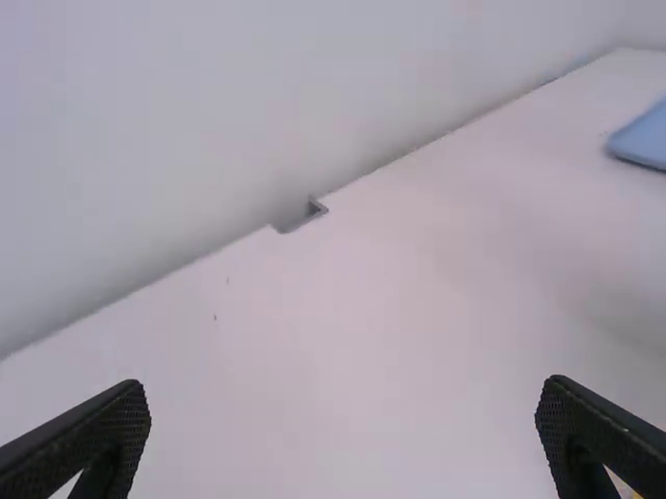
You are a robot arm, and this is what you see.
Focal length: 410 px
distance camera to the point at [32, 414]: 0.311 m.
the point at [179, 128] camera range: 0.383 m.
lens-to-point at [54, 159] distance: 0.334 m.
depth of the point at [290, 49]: 0.413 m.
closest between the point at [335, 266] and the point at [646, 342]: The point at [646, 342].
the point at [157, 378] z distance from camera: 0.324 m.
